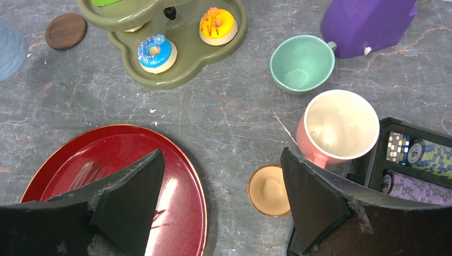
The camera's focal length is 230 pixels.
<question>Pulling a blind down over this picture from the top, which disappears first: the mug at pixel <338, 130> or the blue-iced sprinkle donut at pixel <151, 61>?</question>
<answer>The blue-iced sprinkle donut</answer>
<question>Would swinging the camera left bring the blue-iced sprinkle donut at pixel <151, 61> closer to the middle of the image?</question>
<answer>Yes</answer>
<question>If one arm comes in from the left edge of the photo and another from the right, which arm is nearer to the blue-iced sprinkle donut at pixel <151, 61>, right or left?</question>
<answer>Left</answer>
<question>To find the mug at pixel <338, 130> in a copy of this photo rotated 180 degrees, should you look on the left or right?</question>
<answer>Left</answer>
